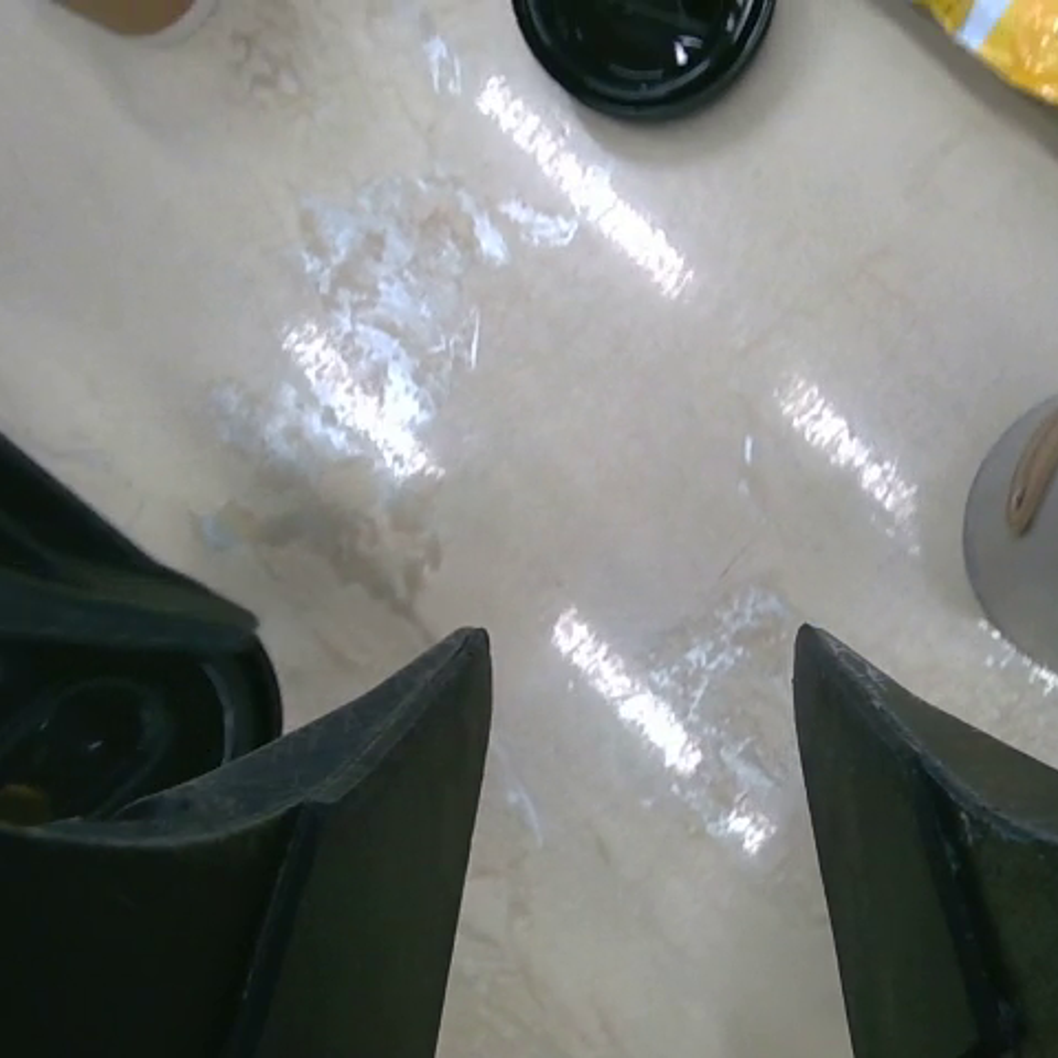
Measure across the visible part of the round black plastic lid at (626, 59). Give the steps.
Real span ~ 7.2 cm
Edges: (538, 59), (750, 59)
Span in pixels = 750 - 538 = 212 px
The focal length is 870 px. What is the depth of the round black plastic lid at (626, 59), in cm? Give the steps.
Depth = focal length * real span / span in pixels = 870 * 7.2 / 212 = 29.5 cm
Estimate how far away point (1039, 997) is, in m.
0.061
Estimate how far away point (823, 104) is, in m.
0.309
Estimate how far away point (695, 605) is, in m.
0.327
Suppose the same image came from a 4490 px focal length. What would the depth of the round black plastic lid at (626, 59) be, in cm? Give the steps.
Depth = focal length * real span / span in pixels = 4490 * 7.2 / 212 = 152.5 cm
